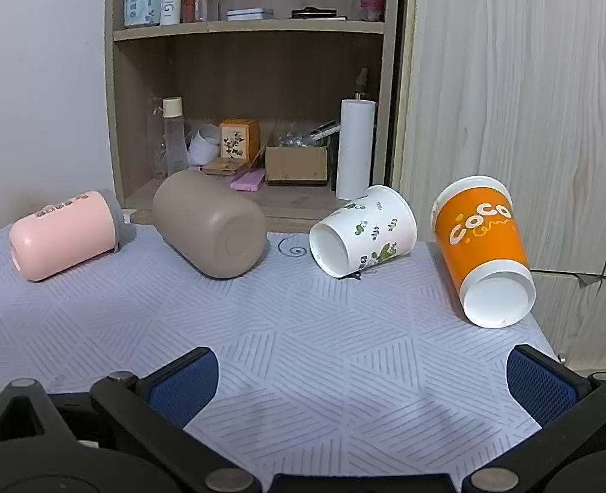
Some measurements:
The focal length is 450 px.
Which is the closer of the two, the spot at (5, 184) or the spot at (115, 315)?
Answer:
The spot at (115, 315).
Given the spot at (394, 454) and the spot at (258, 251), return the one farther from the camera.
Answer:
The spot at (258, 251).
From where this photo was taken, how far away is the spot at (89, 44)?
Answer:
101.6 cm.
Along the viewing direction, how far away is the spot at (322, 335)?
Answer:
32.8 cm.
What's the range from the camera to the spot at (368, 27)?
Answer:
61.3 cm.
What is the direct line distance between the spot at (115, 315) and the spot at (394, 454)?
Answer:
24.1 cm.
